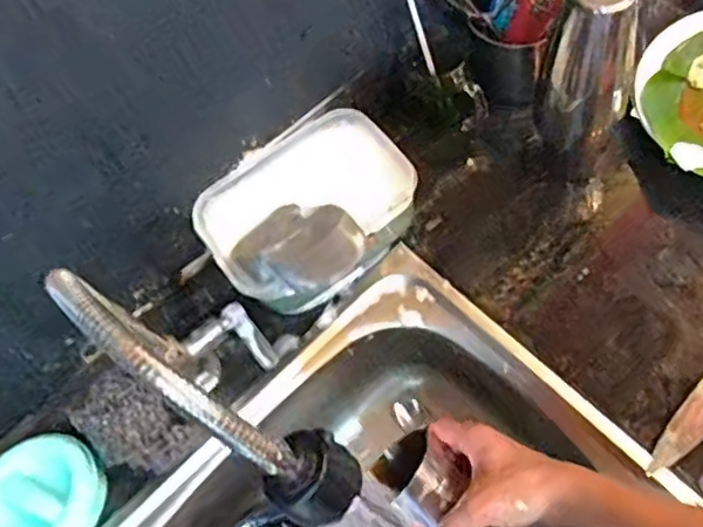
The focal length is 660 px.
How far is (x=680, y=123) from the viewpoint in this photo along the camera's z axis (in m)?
0.647

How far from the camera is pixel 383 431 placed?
0.743m

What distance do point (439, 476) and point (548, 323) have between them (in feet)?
0.576

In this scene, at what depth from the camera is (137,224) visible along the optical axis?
0.641 metres

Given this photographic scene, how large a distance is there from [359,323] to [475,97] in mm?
260

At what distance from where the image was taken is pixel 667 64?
2.190 feet

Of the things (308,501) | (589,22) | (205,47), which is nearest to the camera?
(308,501)

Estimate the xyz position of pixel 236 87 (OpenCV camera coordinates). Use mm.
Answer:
(-103, -168, 632)

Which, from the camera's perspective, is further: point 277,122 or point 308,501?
point 277,122

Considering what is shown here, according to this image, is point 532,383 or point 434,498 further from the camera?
point 532,383

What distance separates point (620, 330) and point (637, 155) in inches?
7.58

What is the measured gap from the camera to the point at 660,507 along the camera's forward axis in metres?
0.461

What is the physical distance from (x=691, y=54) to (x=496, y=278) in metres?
0.345

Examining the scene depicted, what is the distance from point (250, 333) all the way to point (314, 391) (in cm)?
13.5

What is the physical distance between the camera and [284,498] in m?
0.411

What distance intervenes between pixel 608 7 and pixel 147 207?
1.449 ft

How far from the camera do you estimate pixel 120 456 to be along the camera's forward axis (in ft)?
2.099

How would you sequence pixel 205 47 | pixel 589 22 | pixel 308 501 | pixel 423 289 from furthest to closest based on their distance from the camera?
pixel 423 289
pixel 205 47
pixel 589 22
pixel 308 501

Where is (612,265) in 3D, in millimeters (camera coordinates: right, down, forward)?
(268, 1, 644)

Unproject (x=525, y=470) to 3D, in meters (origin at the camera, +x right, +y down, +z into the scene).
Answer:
(0.136, 0.155, 0.508)

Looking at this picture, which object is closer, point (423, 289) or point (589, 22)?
point (589, 22)

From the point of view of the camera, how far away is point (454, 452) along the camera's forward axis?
58.0 centimetres

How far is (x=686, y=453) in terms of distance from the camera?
546 mm
